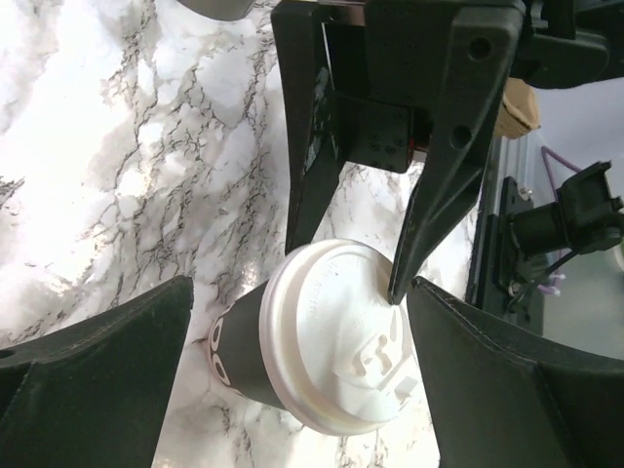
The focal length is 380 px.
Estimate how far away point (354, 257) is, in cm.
17.6
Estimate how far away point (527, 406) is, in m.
0.067
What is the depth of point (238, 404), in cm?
24.5
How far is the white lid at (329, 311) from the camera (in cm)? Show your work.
Physical size ≈ 7.9 cm
Opposite edges: (315, 243), (356, 433)
Size in the image = √((356 − 315)² + (433 − 243)²) = 194 px
Depth = focal length × physical size / size in the image = 380 × 7.9 / 194 = 15.5 cm
